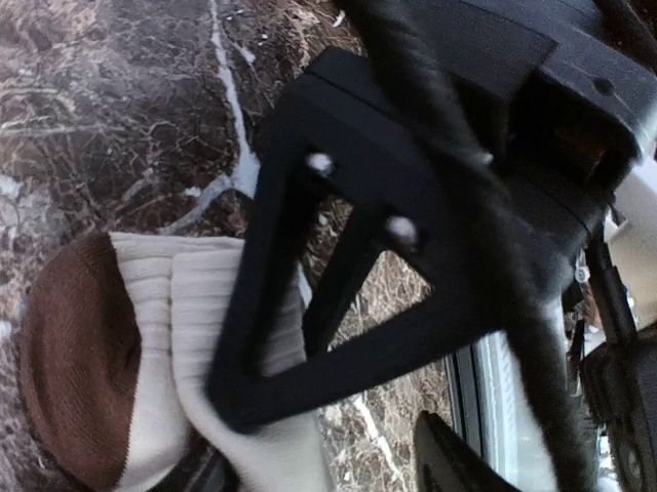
* **the spot at pixel (85, 439) range from camera:** 63 mm
* **the spot at pixel (463, 179) depth value:** 50 mm
* **depth of the spot at pixel (150, 76):** 100 mm
* **the spot at pixel (399, 437) z-depth:** 157 mm
* **the spot at pixel (141, 22) z distance from camera:** 99 mm
* **the spot at pixel (76, 106) camera range:** 81 mm
* **est. distance the spot at pixel (463, 179) to the spot at pixel (150, 76):** 105 mm
* **straight-line distance the spot at pixel (399, 437) to the spot at pixel (85, 439):** 144 mm
